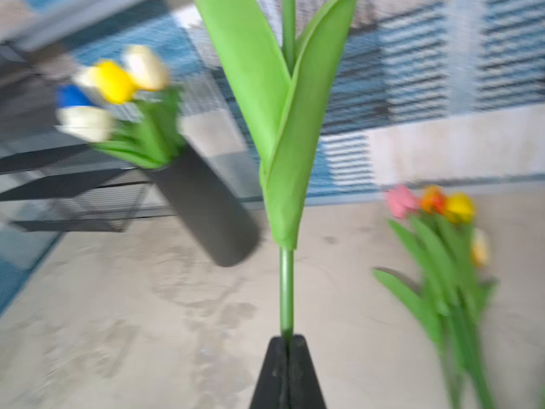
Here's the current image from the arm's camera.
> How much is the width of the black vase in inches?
3.2 in
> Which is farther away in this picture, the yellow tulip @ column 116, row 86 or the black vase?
The black vase
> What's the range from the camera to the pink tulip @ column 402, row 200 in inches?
15.3 in
